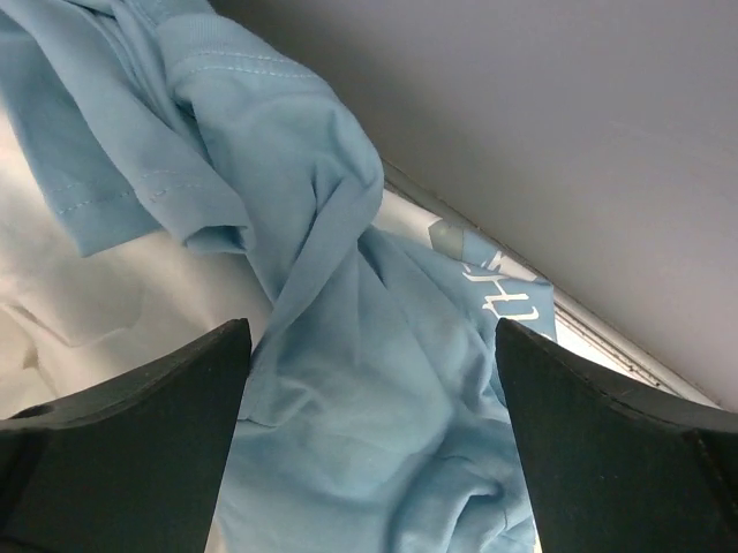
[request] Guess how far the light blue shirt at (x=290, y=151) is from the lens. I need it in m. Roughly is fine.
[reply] The depth is 0.16 m.
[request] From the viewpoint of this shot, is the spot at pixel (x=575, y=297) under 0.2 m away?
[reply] No
